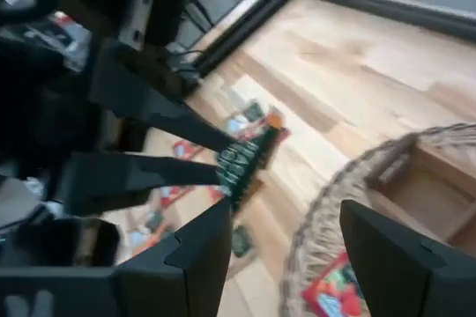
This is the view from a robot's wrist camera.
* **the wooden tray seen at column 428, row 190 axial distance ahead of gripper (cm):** 17.6
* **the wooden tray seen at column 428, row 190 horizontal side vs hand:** right
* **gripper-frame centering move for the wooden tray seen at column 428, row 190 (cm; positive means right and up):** [16.8, -8.1]
